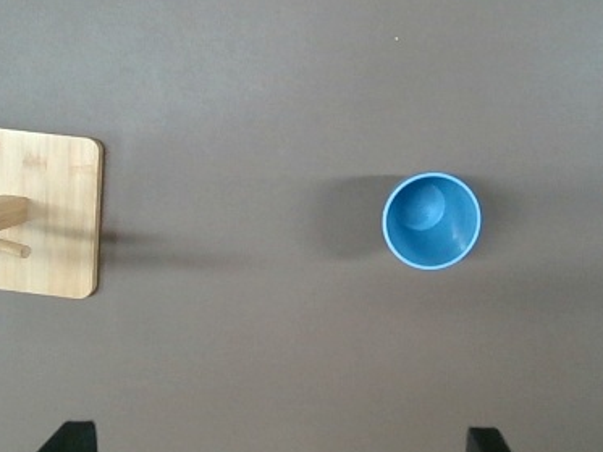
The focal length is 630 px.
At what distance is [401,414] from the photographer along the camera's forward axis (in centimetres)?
64.6

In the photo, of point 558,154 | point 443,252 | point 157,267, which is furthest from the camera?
point 157,267

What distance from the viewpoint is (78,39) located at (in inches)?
23.70

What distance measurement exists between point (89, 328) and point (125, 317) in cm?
4.0

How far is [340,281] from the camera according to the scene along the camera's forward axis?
62.7cm

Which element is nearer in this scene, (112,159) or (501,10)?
(501,10)

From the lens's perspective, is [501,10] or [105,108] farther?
[105,108]

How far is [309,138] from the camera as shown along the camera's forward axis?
60.4cm

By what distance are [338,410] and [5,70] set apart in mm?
474

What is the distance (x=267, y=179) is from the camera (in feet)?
2.014

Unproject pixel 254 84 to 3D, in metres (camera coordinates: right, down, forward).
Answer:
(-0.045, -0.135, 0.599)

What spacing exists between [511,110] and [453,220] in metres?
0.121

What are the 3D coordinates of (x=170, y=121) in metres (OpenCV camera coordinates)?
(-0.126, -0.101, 0.610)

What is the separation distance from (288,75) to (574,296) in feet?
1.168

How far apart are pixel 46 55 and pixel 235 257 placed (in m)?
0.266

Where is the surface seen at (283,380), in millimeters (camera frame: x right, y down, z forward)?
(-18, 159, 648)

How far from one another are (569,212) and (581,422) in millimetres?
221

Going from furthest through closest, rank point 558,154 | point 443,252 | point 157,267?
point 157,267 > point 558,154 > point 443,252

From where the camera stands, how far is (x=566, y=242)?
606mm

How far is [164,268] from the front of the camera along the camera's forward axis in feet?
2.085

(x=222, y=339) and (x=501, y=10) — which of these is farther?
(x=222, y=339)

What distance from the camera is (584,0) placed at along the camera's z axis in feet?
1.860

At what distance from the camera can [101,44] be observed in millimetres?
602
